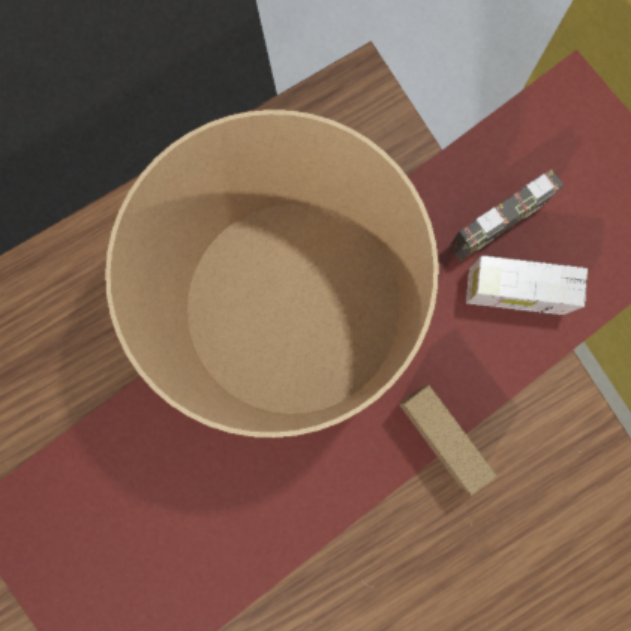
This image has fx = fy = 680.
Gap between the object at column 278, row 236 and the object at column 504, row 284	51 mm
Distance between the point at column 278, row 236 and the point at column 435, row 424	216 mm
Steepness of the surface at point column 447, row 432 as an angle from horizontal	0 deg
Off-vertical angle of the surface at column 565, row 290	90 deg
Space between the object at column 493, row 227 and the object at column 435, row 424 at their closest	116 mm
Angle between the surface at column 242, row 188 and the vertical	4 deg
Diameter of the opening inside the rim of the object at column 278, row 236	203 mm
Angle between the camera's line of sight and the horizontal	82 deg
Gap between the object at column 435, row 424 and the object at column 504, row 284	83 mm
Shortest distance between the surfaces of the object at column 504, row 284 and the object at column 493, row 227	10 mm
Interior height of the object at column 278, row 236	174 mm
